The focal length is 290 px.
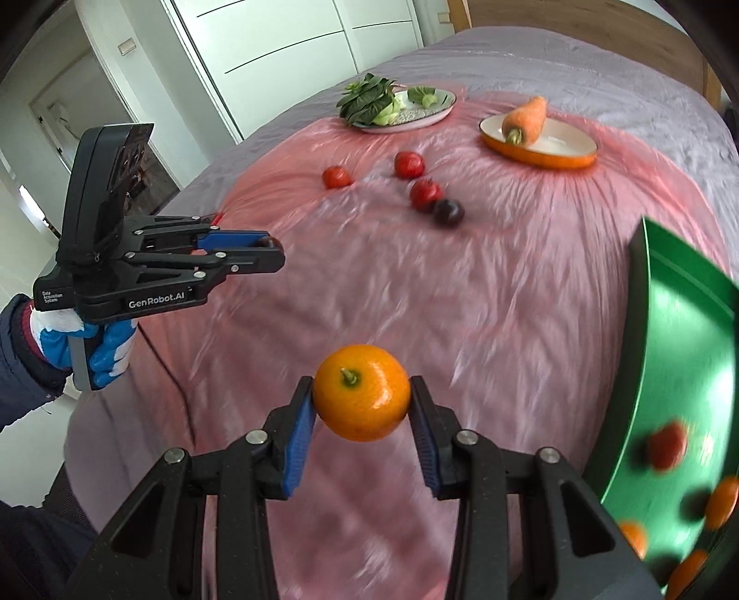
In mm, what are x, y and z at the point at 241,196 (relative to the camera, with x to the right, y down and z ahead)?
(-178, -169, 375)

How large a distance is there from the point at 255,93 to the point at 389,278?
3.550 feet

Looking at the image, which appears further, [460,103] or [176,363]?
[460,103]

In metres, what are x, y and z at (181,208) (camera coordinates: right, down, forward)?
(-0.365, -0.206, 0.471)

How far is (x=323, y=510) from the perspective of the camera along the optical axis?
5.42 inches

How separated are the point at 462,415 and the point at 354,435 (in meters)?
0.078

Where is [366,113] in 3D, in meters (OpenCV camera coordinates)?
(0.008, -0.311, 0.373)

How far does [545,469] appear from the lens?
5.7cm

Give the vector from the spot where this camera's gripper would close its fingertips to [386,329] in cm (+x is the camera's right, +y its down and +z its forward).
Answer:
(1.6, -2.3, 6.4)

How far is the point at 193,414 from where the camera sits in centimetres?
19.9

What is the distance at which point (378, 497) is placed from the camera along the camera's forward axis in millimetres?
135

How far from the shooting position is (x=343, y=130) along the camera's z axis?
0.408m

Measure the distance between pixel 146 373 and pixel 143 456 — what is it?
98mm

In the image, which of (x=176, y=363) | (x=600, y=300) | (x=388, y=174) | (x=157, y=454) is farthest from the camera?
(x=388, y=174)

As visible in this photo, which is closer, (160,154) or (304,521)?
(304,521)

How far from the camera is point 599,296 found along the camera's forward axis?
5.97 inches

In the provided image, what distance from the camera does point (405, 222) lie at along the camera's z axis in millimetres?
250

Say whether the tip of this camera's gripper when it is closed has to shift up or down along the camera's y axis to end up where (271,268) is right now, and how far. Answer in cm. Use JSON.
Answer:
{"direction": "up", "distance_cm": 6.5}

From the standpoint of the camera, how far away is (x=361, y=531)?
0.411 ft

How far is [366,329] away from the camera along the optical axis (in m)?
0.197

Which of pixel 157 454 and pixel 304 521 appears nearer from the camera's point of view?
pixel 304 521

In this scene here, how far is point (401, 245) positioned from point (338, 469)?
17.7 cm

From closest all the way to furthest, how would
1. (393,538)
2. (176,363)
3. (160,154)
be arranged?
(393,538), (176,363), (160,154)

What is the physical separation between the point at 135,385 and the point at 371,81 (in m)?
0.560

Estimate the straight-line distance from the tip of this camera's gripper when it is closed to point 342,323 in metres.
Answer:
0.083

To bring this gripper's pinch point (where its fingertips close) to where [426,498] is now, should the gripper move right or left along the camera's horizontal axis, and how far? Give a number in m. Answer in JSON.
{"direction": "right", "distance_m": 0.035}

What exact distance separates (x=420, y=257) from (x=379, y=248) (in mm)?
38
